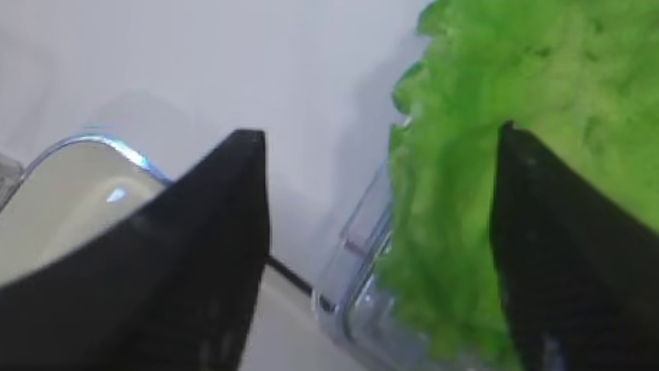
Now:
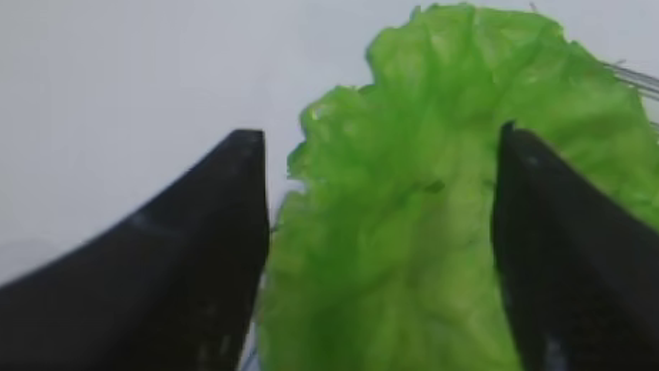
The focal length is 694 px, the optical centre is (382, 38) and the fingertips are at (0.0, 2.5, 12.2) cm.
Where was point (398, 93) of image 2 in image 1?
out of view
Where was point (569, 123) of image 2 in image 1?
out of view
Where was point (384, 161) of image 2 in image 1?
[507, 22]
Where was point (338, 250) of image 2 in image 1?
[464, 96]
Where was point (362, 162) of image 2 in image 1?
[489, 21]
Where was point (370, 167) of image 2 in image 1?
[495, 26]
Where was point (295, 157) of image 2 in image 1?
[438, 8]
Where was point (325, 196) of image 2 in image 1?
[461, 46]
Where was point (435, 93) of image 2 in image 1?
out of view
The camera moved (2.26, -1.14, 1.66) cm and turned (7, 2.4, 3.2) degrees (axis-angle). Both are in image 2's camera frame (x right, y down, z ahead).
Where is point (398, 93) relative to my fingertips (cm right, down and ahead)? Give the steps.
Same point in image 1: out of view, so can't triangulate
Depth ≈ 15.2 cm
Right of the camera = (x − centre x) × depth ÷ focal length = (398 − 382) × 15.2 ÷ 694 = 0.4 cm
Down from the camera = (y − centre y) × depth ÷ focal length = (93 − 38) × 15.2 ÷ 694 = 1.2 cm
Offset = (right, down, depth) − fingertips = (0.4, 1.2, 15.2) − (0.0, 2.5, 12.2) = (0.4, -1.3, 3.0) cm
Would the fingertips close on that exact spot? no
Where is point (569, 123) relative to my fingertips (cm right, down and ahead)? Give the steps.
Same point in image 1: out of view, so can't triangulate
Depth ≈ 17.3 cm
Right of the camera = (x − centre x) × depth ÷ focal length = (569 − 382) × 17.3 ÷ 694 = 4.7 cm
Down from the camera = (y − centre y) × depth ÷ focal length = (123 − 38) × 17.3 ÷ 694 = 2.1 cm
Offset = (right, down, depth) − fingertips = (4.7, 2.1, 17.3) − (0.0, 2.5, 12.2) = (4.7, -0.4, 5.1) cm
Would the fingertips close on that exact spot? no
